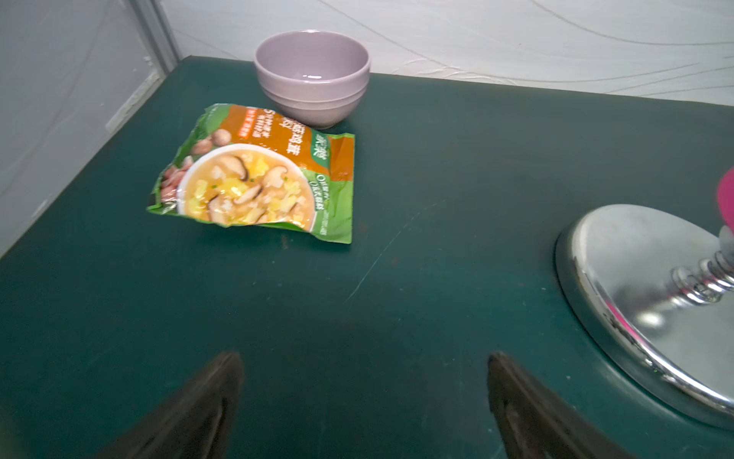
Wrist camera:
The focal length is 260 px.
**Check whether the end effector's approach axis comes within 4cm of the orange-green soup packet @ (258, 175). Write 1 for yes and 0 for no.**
0

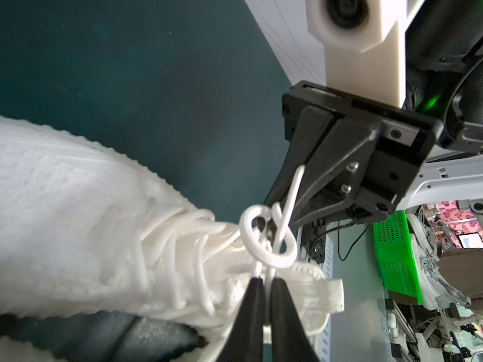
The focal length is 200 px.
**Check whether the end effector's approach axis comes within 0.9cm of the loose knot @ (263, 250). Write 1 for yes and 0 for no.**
0

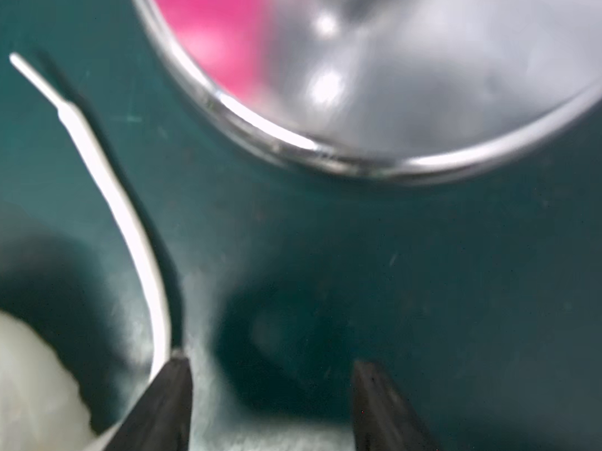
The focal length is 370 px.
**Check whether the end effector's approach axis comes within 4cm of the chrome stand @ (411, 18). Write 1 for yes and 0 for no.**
0

